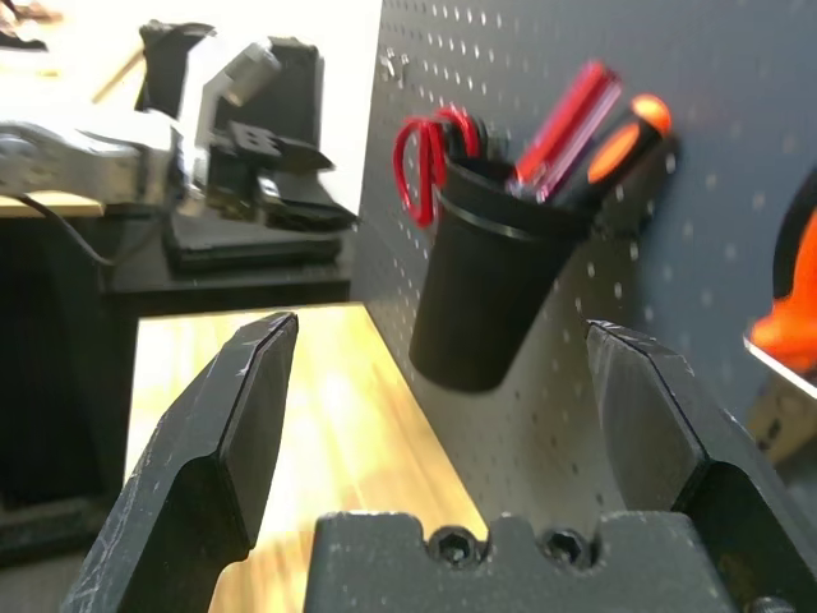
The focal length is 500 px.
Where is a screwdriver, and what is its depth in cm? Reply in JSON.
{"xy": [640, 128], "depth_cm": 23.3}
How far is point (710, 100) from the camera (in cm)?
23.1
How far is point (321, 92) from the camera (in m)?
1.407
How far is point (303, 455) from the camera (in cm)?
48.4
